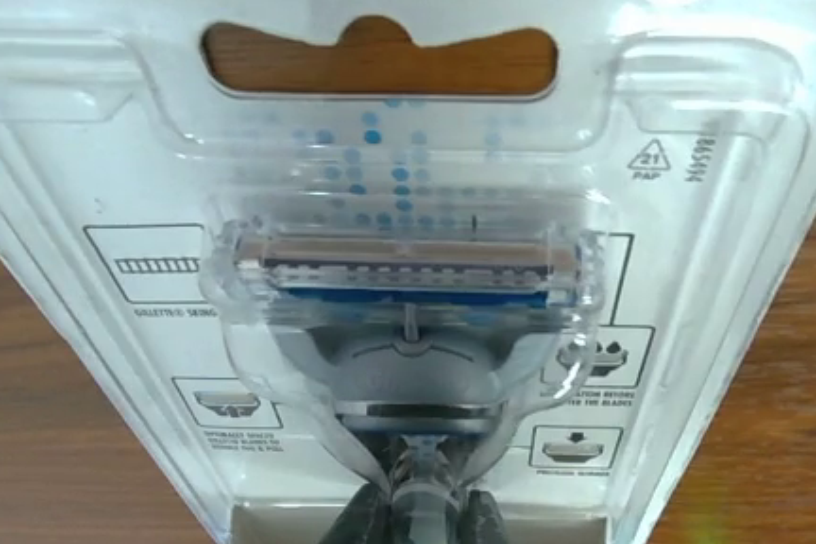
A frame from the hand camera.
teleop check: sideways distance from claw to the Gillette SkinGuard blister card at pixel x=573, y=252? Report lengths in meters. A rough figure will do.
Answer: Something like 0.02 meters to the right.
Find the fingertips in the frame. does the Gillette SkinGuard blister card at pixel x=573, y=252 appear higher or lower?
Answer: The Gillette SkinGuard blister card at pixel x=573, y=252 is higher in the frame.
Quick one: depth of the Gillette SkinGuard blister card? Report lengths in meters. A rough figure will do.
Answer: It's roughly 0.09 meters from the lens.
